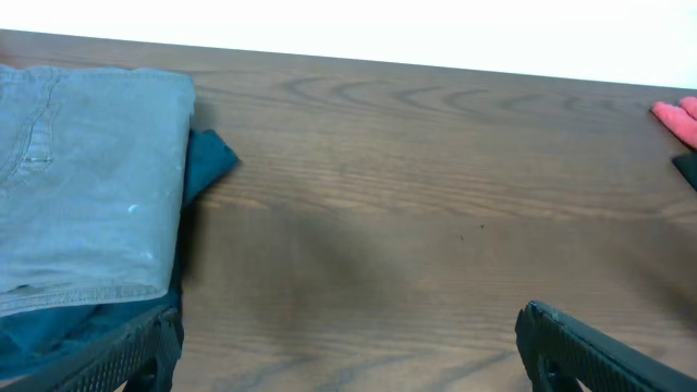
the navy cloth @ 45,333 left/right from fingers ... 26 centimeters left
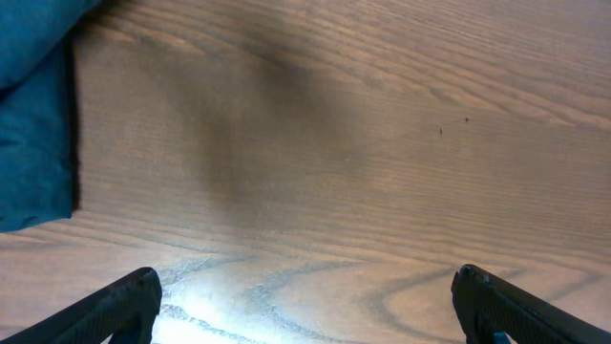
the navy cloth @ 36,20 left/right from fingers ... 17 centimeters left
